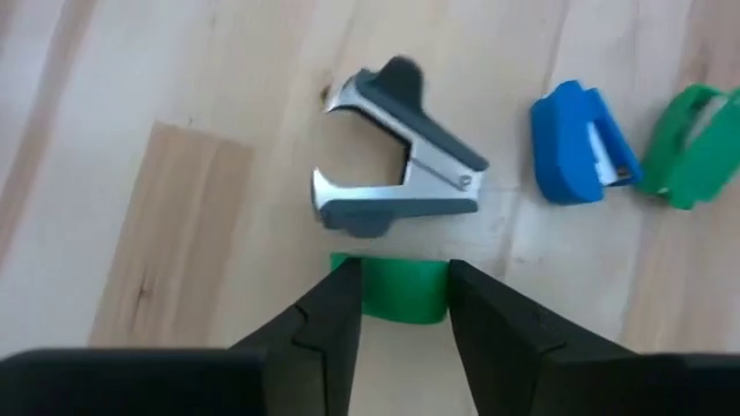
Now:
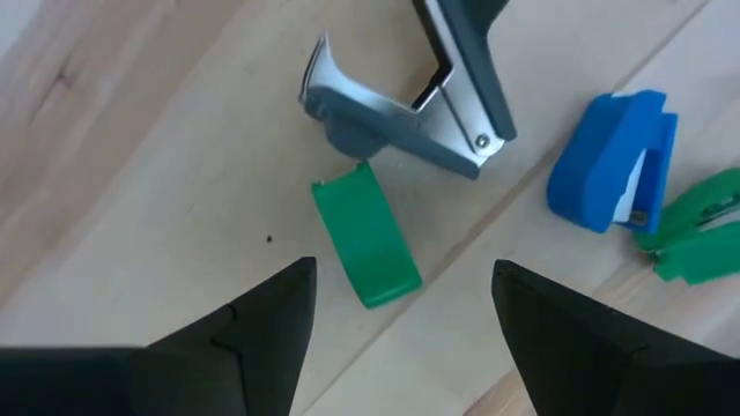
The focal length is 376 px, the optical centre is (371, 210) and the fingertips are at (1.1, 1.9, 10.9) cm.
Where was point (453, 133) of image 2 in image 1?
[441, 186]
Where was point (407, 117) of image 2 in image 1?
[400, 192]
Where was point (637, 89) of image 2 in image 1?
[556, 85]
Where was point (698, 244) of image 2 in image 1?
[688, 165]
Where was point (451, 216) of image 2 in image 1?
[477, 250]
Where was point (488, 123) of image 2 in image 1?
[462, 165]
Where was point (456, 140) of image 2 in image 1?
[445, 189]
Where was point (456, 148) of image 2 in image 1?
[449, 195]
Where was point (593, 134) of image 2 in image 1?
[546, 132]
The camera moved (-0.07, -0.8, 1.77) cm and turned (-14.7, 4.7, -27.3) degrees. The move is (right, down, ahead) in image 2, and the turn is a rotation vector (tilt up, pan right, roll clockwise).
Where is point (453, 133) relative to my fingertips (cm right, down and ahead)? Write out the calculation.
Same point in image 1: (441, 186)
Lens distortion: small
Without the rotation = (441, 186) rotated by (14.7, -4.7, 27.3) degrees = (439, 119)
Parallax in x = 439 - 453 = -14 px
Pixels from centre = 439 - 371 = 68 px
Depth = (focal length · move right - pixels from centre · move ahead) / parallax = (376 · (-0.07) - 68 · 1.77) / (-14) = (-26.32 - 120.36) / (-14) = -146.68 / (-14) = 10.5 cm
Right of the camera = (x - centre x) · depth / focal length = (453 - 371) · 10.5 / 376 = 2.3 cm
Down from the camera = (y - centre y) · depth / focal length = (133 - 210) · 10.5 / 376 = -2.2 cm
Offset = (right, down, depth) - fingertips = (2.3, -2.2, 10.5) - (1.1, 1.9, 10.9) = (1.2, -4.1, -0.4) cm
Would closing now pinch that exact spot? no
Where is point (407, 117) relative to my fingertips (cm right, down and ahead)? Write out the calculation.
Same point in image 1: (400, 192)
Lens distortion: small
Without the rotation = (400, 192) rotated by (14.7, -4.7, 27.3) degrees = (399, 105)
Parallax in y = 105 - 117 = -12 px
Pixels from centre = 105 - 210 = -105 px
Depth = (focal length · move down - pixels from centre · move ahead) / parallax = (376 · (-0.8) - (-105) · 1.77) / (-12) = (-300.8 - (-185.85)) / (-12) = -114.95 / (-12) = 9.6 cm
Right of the camera = (x - centre x) · depth / focal length = (407 - 371) · 9.6 / 376 = 0.9 cm
Down from the camera = (y - centre y) · depth / focal length = (117 - 210) · 9.6 / 376 = -2.4 cm
Offset = (right, down, depth) - fingertips = (0.9, -2.4, 9.6) - (1.1, 1.9, 10.9) = (-0.2, -4.3, -1.3) cm
Would closing now pinch that exact spot? no
